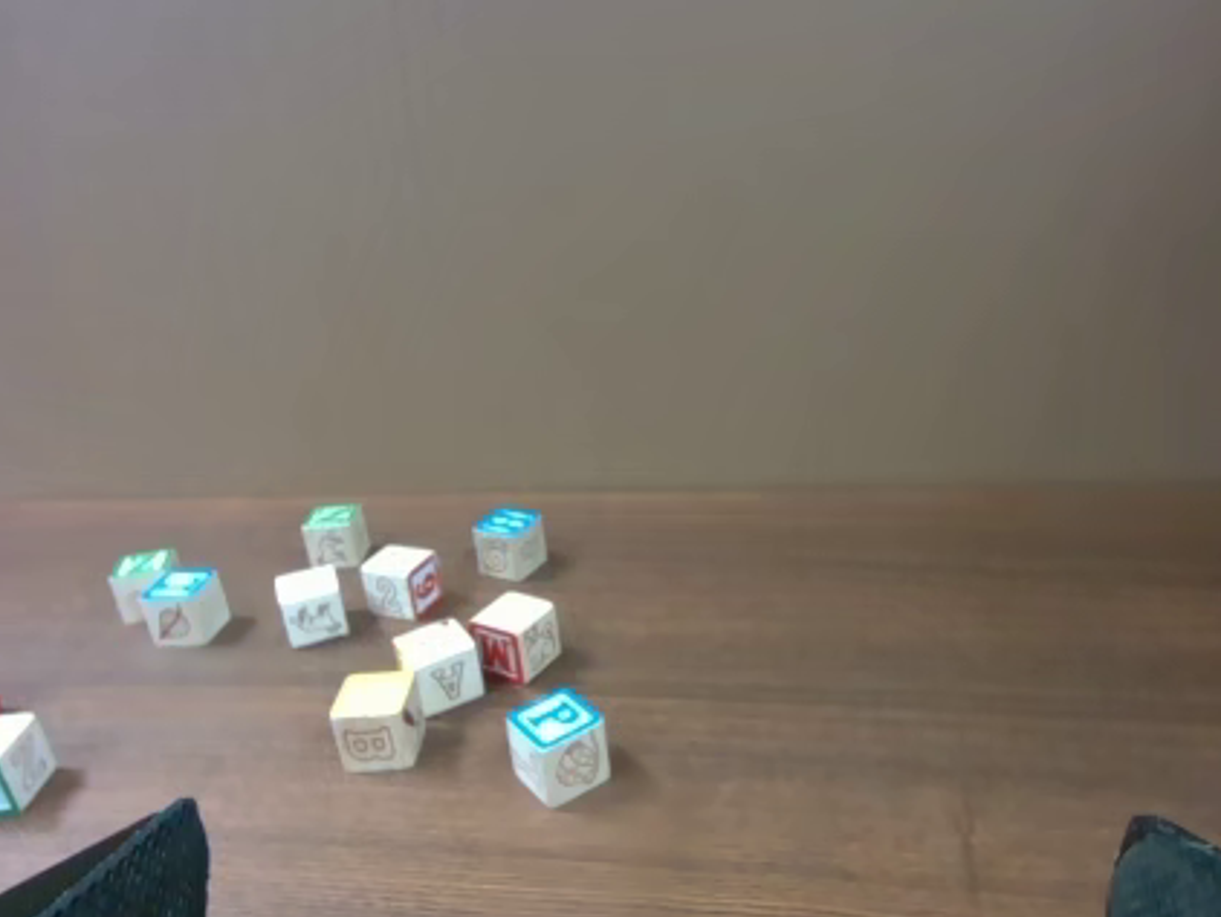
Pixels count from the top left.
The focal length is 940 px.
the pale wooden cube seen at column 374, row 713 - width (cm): 4
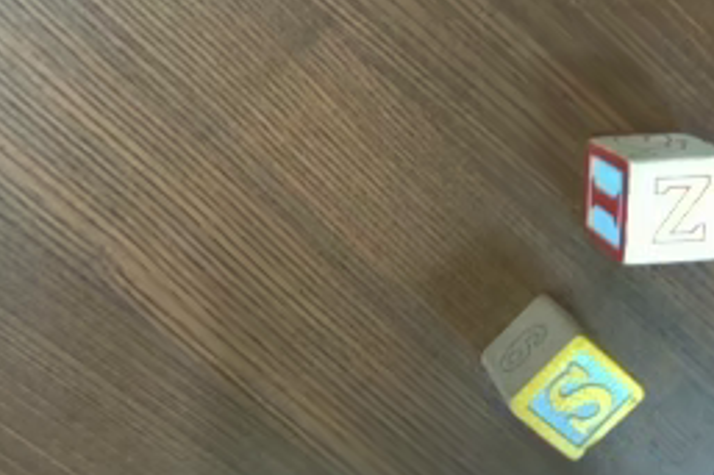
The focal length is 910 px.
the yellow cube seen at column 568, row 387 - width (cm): 4
